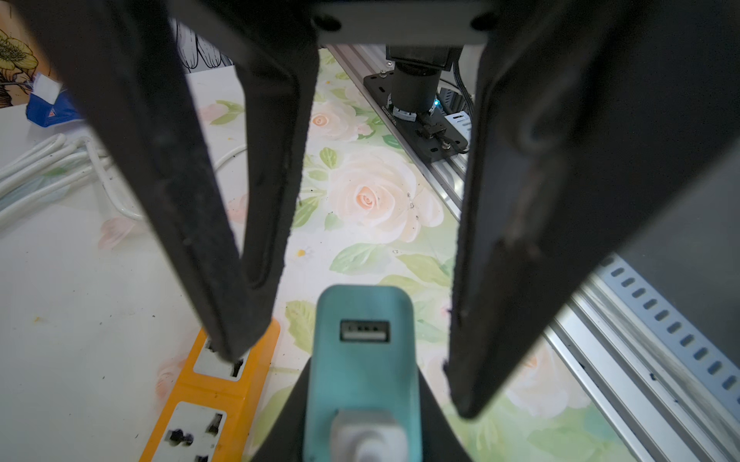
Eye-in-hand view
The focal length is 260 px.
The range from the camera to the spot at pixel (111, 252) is 26 cm.
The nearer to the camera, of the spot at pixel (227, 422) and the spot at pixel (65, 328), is the spot at pixel (227, 422).
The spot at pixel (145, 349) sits 21 cm from the camera.
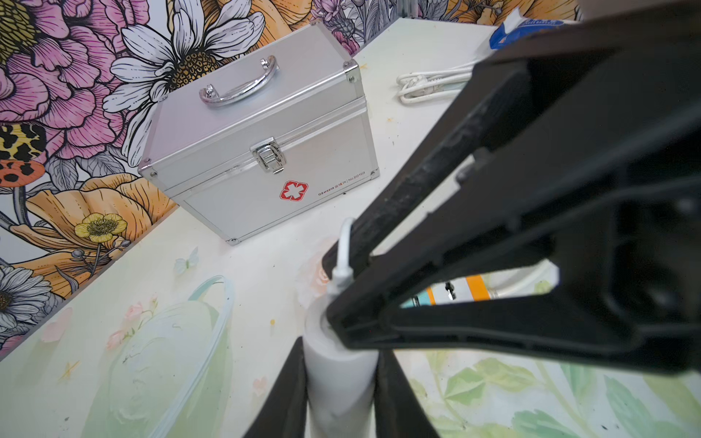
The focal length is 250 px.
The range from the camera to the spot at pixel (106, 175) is 40 cm.
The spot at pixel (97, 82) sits 35 cm from the camera.
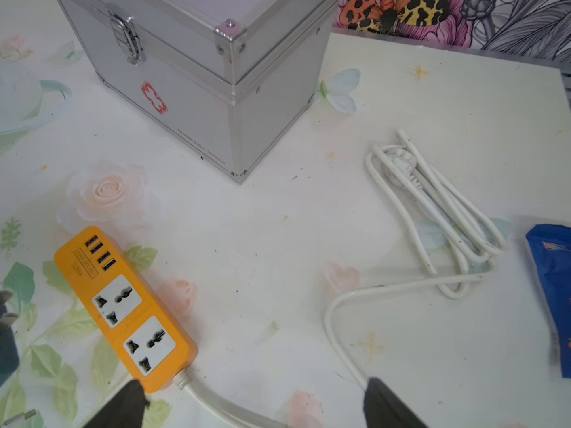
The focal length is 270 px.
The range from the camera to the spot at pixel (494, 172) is 37 cm.
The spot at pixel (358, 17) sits 48 cm from the camera.
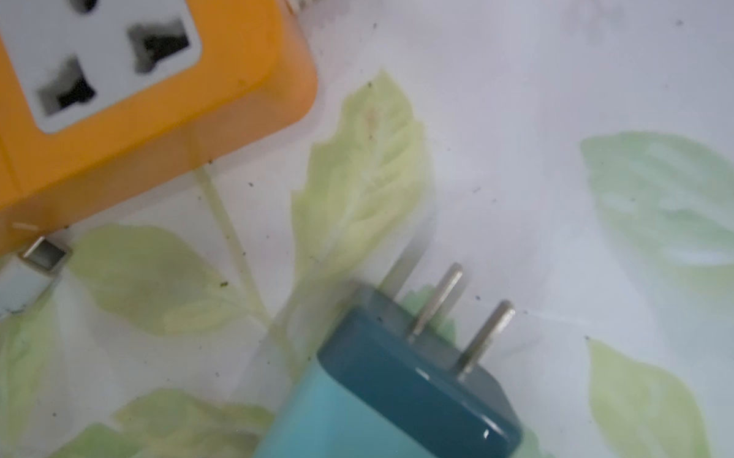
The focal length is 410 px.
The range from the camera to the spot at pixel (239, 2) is 7 cm.
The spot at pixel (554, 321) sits 10 cm from the camera.
